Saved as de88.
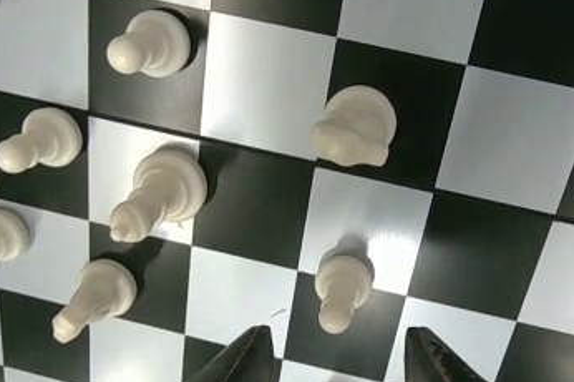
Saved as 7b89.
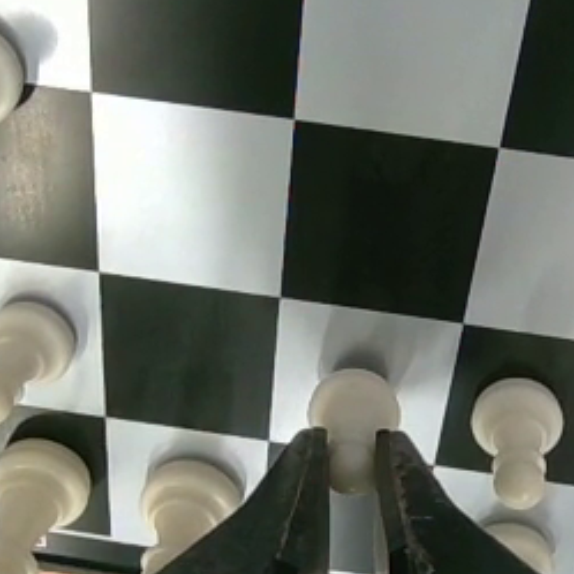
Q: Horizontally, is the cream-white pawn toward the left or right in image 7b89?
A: right
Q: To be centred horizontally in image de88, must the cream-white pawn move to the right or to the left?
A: right
